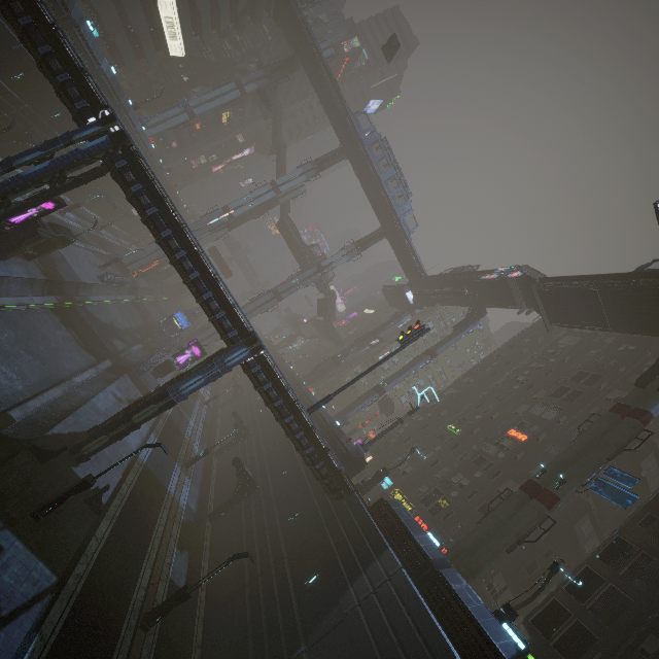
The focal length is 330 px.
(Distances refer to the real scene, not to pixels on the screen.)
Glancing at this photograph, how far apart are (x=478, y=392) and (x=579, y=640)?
28101 millimetres

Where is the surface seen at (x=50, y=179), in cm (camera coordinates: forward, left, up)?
(1758, 1486, 799)

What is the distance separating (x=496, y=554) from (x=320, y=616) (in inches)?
423

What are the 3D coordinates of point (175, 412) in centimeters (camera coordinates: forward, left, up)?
(3672, 1715, -924)

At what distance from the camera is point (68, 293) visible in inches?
1256

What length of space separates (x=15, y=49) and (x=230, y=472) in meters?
40.2

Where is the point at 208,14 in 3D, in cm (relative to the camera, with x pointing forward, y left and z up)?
(4656, 1710, 4445)

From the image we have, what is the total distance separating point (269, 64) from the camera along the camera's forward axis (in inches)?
2271

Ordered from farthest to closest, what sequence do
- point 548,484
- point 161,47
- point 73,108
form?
point 161,47 > point 548,484 > point 73,108

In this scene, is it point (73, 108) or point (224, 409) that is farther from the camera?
point (224, 409)

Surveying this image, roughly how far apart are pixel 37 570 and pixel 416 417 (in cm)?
3899

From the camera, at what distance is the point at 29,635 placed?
451 inches

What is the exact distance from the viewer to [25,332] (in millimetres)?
22844

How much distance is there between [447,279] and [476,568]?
40646 mm

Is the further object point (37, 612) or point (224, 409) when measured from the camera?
point (224, 409)

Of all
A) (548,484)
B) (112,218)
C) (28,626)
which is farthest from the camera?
(112,218)

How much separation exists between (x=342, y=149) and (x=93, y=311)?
145ft

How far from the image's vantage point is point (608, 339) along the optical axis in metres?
41.1

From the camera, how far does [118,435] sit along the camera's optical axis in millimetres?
18766

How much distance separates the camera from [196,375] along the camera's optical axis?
64.4 feet

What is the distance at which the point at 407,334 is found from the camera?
76.0 feet

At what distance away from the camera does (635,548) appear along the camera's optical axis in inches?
819

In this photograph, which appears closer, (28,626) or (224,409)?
(28,626)
